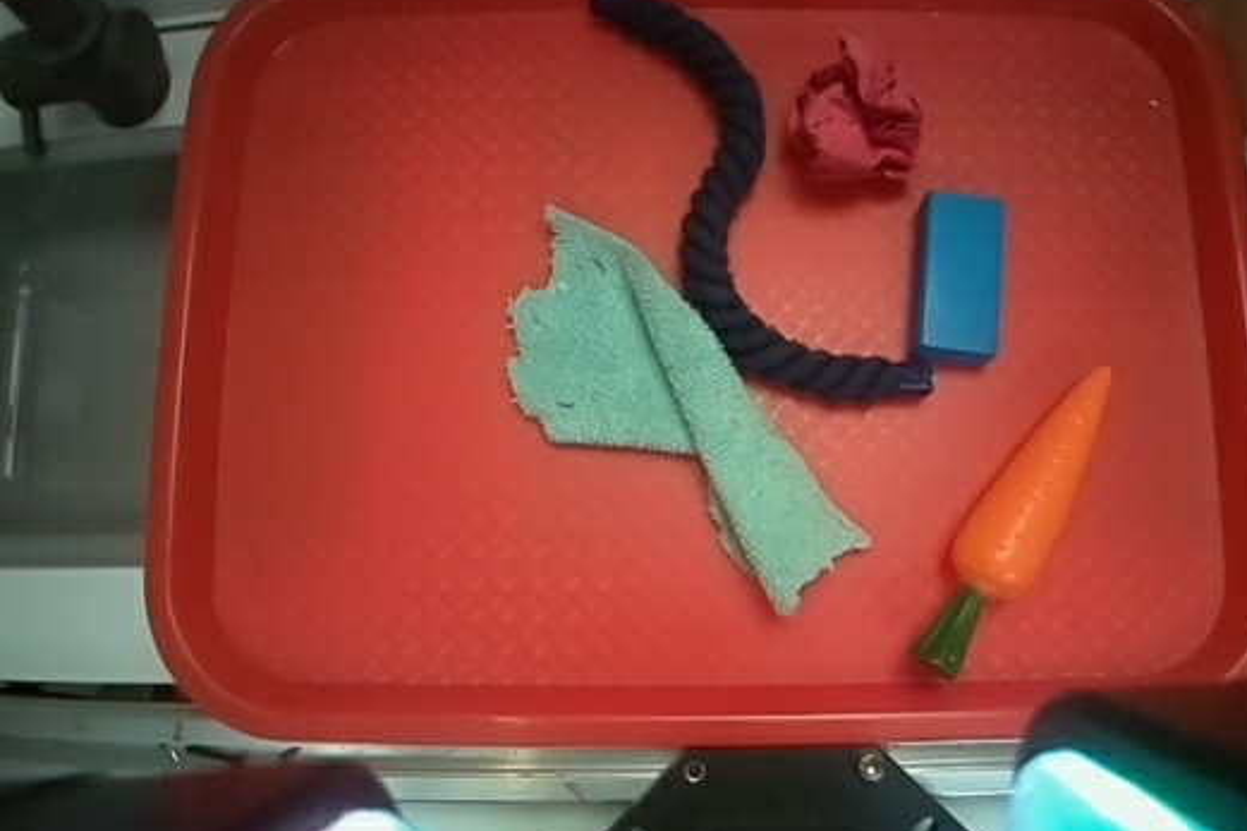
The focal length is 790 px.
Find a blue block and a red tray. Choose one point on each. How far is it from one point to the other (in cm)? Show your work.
Blue block: pixel (958, 276), depth: about 30.4 cm
Red tray: pixel (266, 267), depth: about 31.1 cm
Difference across the image: about 27.6 cm
Depth difference = 31.1 - 30.4 = 0.7 cm
Distance = sqrt(difference across the image^2 + depth difference^2) = sqrt(27.6^2 + 0.7^2) = 27.6 cm
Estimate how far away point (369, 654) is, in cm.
29.8
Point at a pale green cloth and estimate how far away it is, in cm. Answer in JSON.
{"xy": [659, 398], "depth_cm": 30.4}
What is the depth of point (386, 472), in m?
0.30
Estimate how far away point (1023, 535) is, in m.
0.29
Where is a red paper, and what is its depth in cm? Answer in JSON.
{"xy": [855, 120], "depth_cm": 30.2}
